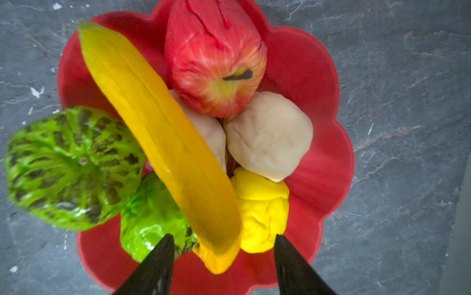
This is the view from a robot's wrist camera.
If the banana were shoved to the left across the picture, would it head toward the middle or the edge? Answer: The edge
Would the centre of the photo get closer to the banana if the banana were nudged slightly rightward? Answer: Yes
